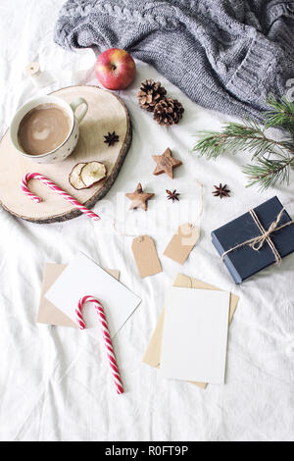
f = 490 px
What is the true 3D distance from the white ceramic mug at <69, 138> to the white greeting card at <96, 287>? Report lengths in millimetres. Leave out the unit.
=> 248
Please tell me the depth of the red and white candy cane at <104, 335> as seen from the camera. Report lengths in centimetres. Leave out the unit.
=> 76.2
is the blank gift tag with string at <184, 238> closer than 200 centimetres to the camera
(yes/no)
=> yes
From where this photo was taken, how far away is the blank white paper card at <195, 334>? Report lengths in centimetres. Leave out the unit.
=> 76.4
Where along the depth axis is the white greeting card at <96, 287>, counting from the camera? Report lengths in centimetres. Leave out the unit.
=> 80.2
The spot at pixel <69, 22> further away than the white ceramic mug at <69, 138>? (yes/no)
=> yes
